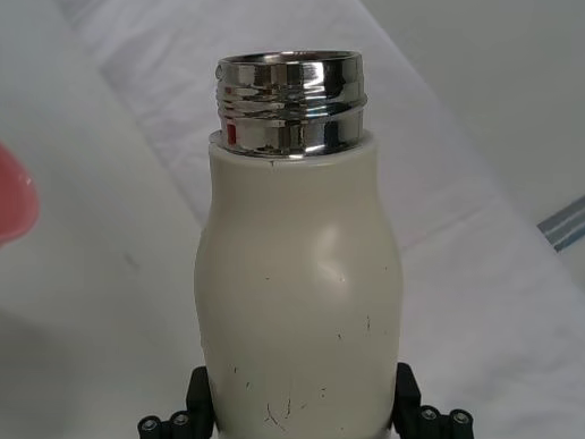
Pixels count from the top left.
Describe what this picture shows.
A cream-coloured bottle with a shiny metal threaded neck and some dark scratches is between two black gripper fingers, above a whitish surface with part of a pinkish-red object at the left edge.
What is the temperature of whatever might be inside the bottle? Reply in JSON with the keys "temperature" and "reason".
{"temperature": null, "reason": "The photo can't show the temperature of anything inside the bottle."}
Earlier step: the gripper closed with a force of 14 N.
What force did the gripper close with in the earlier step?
The gripper closed with a force of 14 N.
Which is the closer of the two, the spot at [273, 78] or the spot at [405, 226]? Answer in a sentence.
Between the spot at [273, 78] and the spot at [405, 226], the one that comes first in depth is the spot at [273, 78].
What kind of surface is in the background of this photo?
A plain, whitish surface
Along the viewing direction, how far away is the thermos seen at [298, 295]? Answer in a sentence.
Relative to the camera, the thermos seen at [298, 295] sits at a depth of 4.9 inches.
